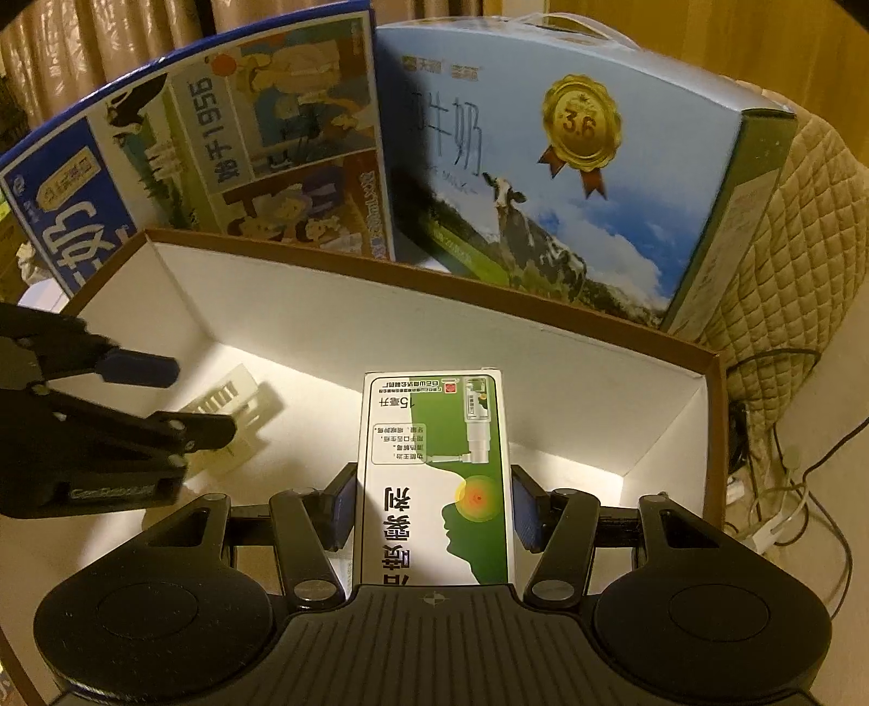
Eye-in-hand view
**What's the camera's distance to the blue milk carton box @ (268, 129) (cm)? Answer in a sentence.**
Measured from the camera, the blue milk carton box @ (268, 129) is 20.7cm away.

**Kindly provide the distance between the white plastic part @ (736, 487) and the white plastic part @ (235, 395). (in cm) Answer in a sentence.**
The segment joining the white plastic part @ (736, 487) and the white plastic part @ (235, 395) has a length of 62.5cm.

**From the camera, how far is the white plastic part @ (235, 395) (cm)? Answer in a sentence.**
The distance between the lens and the white plastic part @ (235, 395) is 24.0cm.

